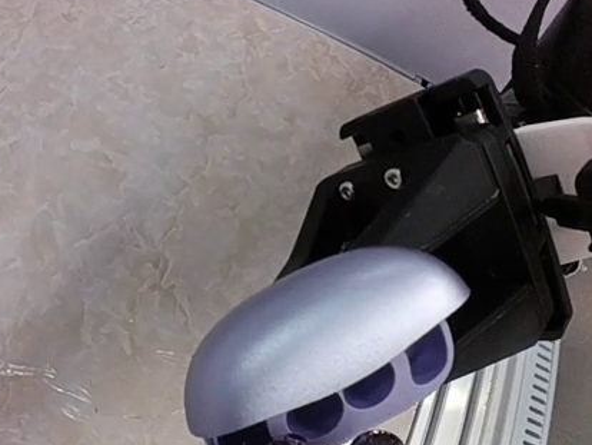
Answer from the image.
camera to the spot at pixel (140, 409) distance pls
About 297 millimetres from the camera.
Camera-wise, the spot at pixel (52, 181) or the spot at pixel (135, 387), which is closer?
the spot at pixel (135, 387)
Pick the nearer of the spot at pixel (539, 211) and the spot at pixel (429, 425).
Closer: the spot at pixel (539, 211)
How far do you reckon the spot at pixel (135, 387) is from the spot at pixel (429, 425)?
Looks like 215 millimetres.
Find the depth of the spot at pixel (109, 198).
It's roughly 375 millimetres from the lens.
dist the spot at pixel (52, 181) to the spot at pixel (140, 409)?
approx 192 millimetres
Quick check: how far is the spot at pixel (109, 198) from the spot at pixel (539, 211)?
Estimated: 316 millimetres.
